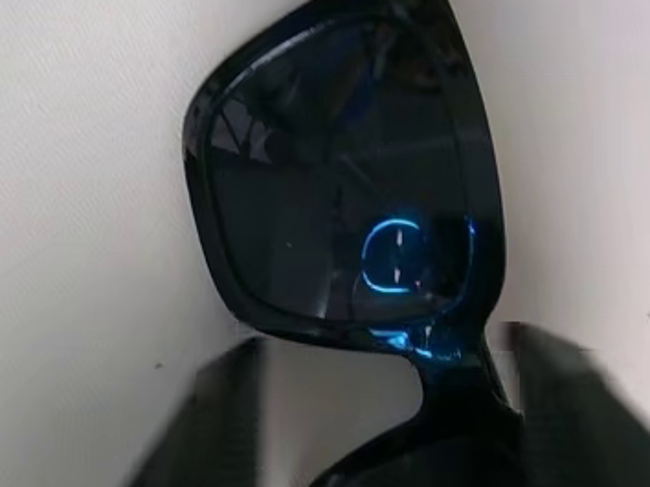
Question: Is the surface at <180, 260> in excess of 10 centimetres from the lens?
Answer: yes

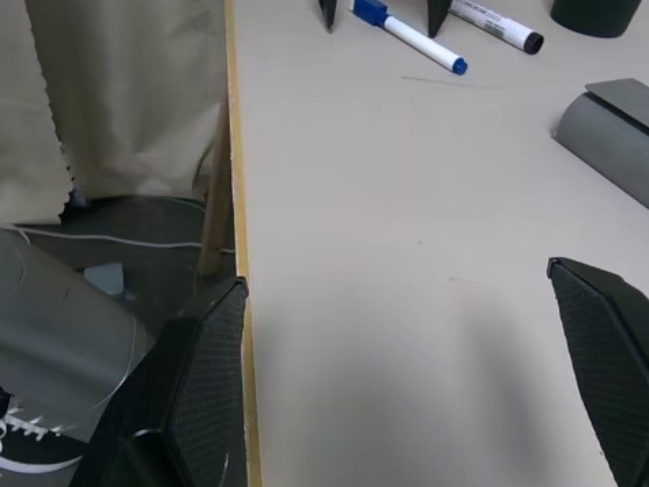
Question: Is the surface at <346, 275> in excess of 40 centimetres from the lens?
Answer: no

